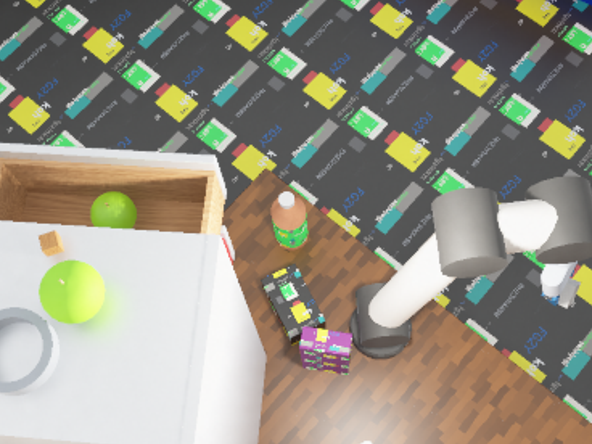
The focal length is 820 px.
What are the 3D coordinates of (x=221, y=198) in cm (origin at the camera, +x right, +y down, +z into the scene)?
(-10.3, -3.2, 113.7)

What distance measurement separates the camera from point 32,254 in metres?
1.003

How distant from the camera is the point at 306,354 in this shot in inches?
59.39

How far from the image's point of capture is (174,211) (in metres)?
1.160

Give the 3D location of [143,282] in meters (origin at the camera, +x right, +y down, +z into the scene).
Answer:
(-0.182, 0.072, 0.983)

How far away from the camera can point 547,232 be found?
45.47 inches

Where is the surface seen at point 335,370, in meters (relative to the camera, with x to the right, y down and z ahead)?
(0.077, 0.292, 1.602)

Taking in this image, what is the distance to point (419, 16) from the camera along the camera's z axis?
9.215 ft

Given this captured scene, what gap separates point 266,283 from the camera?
1.637 m

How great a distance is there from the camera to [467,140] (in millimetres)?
2631

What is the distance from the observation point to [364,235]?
252.9 cm

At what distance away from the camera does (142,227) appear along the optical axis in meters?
1.153
